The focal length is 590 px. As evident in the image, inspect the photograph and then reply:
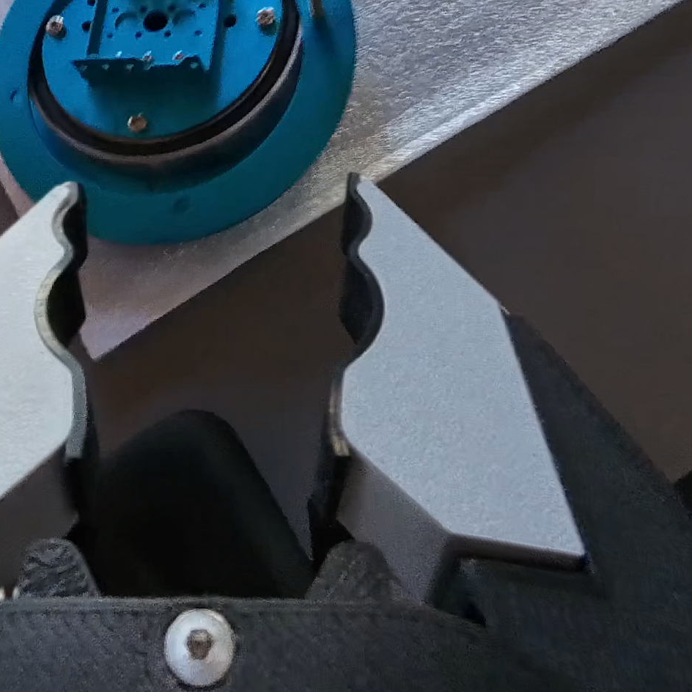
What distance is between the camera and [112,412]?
6.73 inches

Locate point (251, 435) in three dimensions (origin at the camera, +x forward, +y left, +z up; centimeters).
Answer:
(17.5, 2.9, -2.4)

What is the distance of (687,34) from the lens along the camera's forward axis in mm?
206

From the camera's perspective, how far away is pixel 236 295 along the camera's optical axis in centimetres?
17.9

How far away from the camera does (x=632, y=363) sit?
7.45 inches

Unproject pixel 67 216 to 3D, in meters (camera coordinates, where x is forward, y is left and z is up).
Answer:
(0.107, 0.056, 0.026)

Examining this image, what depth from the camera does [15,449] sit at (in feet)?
0.223

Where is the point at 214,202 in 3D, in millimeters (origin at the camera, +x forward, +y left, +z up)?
(162, 39, 42)

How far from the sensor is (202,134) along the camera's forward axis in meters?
0.161

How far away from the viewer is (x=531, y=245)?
0.627 feet

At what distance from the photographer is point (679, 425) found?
0.188 metres

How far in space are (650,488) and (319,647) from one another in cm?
4.4

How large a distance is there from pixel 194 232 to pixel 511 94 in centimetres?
11.0

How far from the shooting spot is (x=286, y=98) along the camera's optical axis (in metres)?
0.167
